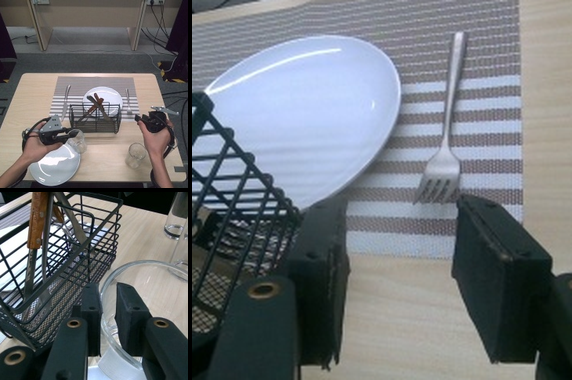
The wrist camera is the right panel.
Estimate the camera's range to the surface at (532, 32).
[a] 65 mm [b] 312 mm [c] 142 mm [d] 685 mm
-> [b]
How far does the white plate at (302, 110) lie from the point of view of this shot?
[a] 319 mm [b] 161 mm [c] 632 mm
-> [a]
Measure how far the fork at (444, 137) and the white plate at (302, 110) are from each other.
[a] 272 mm [b] 125 mm [c] 57 mm
-> [b]
which is nearer, the striped mat at (485, 41) or the fork at (444, 137)
[a] the striped mat [b] the fork
-> [b]
